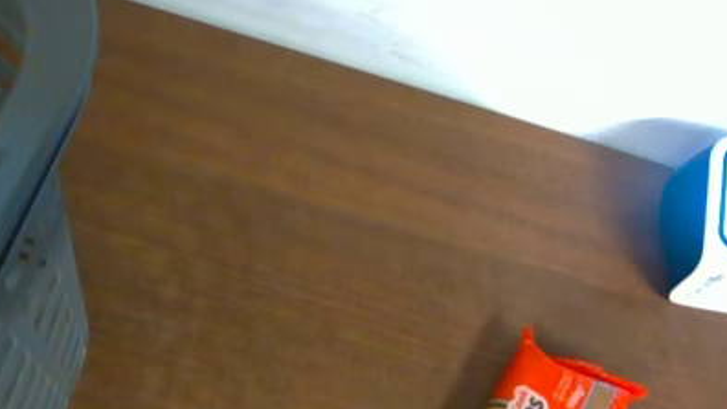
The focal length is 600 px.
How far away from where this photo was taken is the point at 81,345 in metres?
0.363

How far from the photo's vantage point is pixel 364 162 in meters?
0.514

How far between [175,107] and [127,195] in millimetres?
92

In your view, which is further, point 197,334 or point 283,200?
point 283,200

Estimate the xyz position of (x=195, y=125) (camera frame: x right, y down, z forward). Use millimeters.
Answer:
(-140, -65, 496)

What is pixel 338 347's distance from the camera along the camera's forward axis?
42.9 cm

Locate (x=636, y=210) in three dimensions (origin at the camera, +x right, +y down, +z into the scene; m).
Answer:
(0.248, 0.006, 0.551)

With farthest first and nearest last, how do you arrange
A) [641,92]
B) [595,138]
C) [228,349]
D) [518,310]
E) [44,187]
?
[595,138]
[641,92]
[518,310]
[228,349]
[44,187]

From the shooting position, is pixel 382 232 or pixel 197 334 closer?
pixel 197 334

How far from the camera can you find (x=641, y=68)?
1.650 feet

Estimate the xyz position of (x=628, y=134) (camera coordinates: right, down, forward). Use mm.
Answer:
(246, -64, 567)

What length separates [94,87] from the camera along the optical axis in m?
0.495

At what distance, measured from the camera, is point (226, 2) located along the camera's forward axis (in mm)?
537

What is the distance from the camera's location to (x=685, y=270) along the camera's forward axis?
1.593 ft

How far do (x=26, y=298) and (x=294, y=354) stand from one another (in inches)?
8.50

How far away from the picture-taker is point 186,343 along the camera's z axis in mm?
407

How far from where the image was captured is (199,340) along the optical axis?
40.9 cm

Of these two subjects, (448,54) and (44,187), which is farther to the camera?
(448,54)

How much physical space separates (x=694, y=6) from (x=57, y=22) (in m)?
0.438

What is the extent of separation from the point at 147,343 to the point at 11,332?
7.18 inches

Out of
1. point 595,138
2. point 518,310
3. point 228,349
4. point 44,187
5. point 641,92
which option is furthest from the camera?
point 595,138

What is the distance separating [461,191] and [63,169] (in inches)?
12.70

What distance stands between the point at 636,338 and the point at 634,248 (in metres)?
0.085
